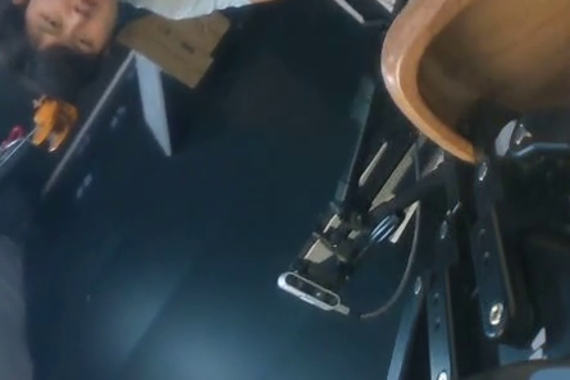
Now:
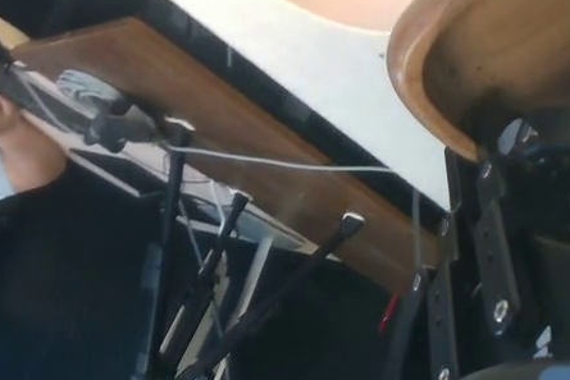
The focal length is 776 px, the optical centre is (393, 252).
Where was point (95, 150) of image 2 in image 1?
out of view
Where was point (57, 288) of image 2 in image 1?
[277, 101]
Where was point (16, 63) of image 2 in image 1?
out of view
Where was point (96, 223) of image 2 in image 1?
[320, 43]
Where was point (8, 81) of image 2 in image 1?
out of view
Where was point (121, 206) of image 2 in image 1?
[344, 29]
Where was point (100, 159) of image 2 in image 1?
out of view
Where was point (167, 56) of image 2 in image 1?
out of view
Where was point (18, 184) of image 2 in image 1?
out of view
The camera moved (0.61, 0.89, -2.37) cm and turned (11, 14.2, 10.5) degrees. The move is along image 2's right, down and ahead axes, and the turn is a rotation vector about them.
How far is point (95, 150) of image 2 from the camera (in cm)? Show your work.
Match in image 1: out of view, so can't triangulate
Depth by eye ≈ 156.0 cm
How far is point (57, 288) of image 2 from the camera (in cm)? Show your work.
Match in image 1: (277, 101)
Lens distortion: small
With the camera's turn undone = (277, 101) rotated by (-11, -14.2, -10.5) degrees = (59, 290)
Disparity in x = 59 - 57 = 2 px, too small to triangulate
Depth by eye ≈ 271.7 cm
